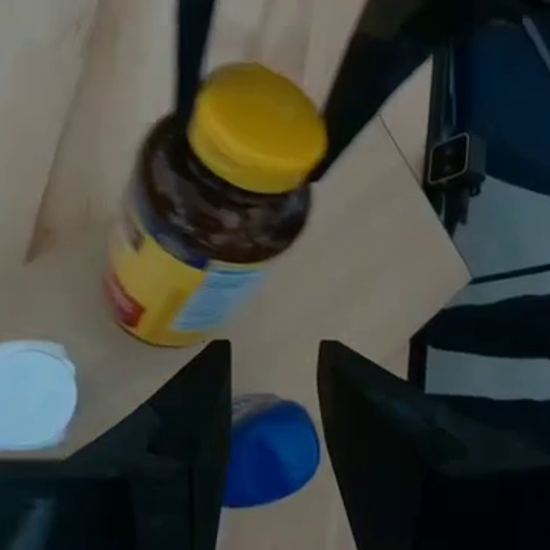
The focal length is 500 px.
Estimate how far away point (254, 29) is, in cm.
44.4
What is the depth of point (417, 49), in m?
0.152
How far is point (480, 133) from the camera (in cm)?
97.3
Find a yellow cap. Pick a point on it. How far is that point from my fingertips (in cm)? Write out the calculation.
Where the fingertips would meet: at (278, 365), depth ≈ 11.0 cm
Yellow cap: at (257, 138), depth ≈ 15.6 cm
Ahead = object depth − fingertip depth = 15.6 − 11.0 = 4.6 cm
Right of the fingertips ≈ -0.2 cm
Down from the fingertips ≈ -6.3 cm
Straight-line distance = √(ahead² + right² + down²) = √(4.6² + (-0.2)² + (-6.3)²) = 7.8 cm
